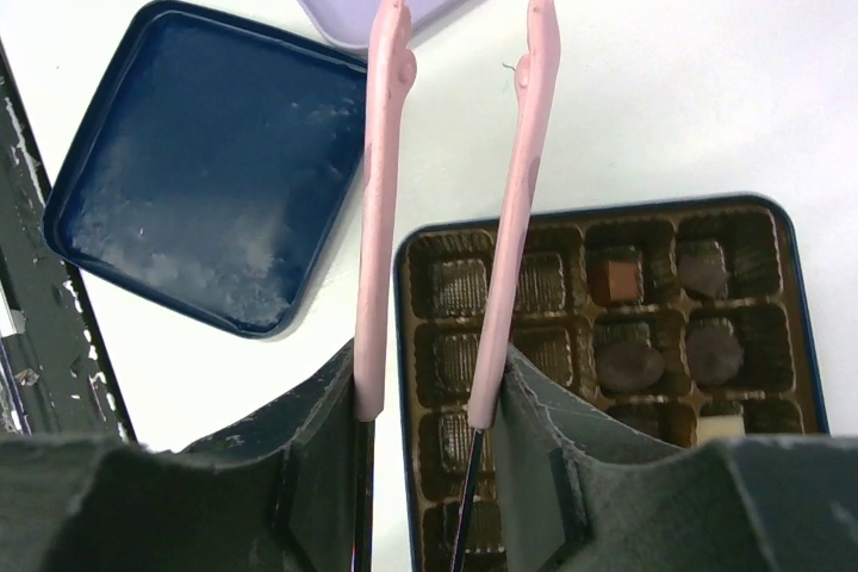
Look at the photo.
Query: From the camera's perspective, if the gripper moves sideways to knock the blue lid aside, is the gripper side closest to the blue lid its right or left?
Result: Left.
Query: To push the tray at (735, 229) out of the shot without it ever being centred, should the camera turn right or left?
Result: Left.
